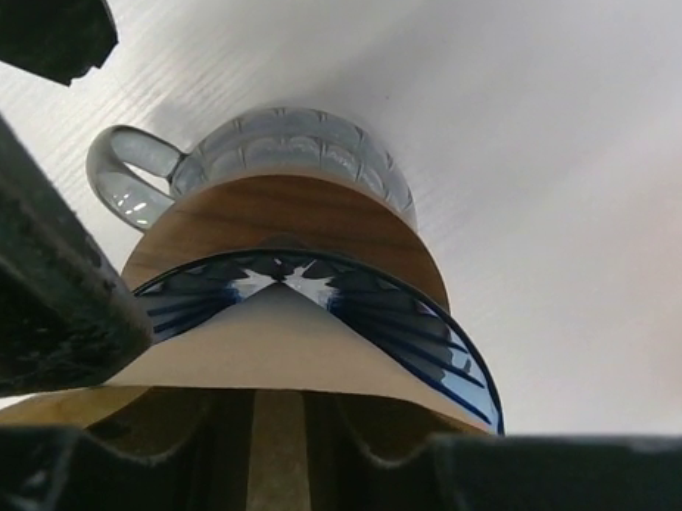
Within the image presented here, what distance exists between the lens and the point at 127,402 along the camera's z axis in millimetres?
84

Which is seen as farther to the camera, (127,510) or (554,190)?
(554,190)

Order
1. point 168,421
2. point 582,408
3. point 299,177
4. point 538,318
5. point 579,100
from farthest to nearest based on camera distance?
point 582,408, point 538,318, point 579,100, point 299,177, point 168,421

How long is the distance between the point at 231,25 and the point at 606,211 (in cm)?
18.9

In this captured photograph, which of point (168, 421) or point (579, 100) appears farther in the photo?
point (579, 100)

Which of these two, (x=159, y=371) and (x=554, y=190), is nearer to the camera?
(x=159, y=371)

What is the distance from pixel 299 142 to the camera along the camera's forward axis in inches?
8.50

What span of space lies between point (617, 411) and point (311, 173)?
24.7 cm

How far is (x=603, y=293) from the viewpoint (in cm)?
29.3

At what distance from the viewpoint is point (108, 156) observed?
0.598 feet

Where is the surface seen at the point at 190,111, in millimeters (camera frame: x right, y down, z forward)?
(-66, -63, 246)

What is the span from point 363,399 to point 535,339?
0.23 meters

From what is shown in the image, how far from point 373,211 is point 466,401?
0.187 feet

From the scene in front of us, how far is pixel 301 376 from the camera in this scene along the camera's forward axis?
93mm

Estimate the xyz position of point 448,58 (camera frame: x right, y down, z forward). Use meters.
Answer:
(0.046, -0.084, 0.247)

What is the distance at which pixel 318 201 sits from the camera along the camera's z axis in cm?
15.6

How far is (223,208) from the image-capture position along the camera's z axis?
6.10 inches

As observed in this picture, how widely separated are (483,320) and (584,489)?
26.7 centimetres

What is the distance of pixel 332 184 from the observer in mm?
156

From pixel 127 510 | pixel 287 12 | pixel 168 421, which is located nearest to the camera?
pixel 127 510

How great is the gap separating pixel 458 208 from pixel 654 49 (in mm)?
105

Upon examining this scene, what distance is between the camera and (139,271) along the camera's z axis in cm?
15.6

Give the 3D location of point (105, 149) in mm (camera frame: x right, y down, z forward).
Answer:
(-79, -35, 186)
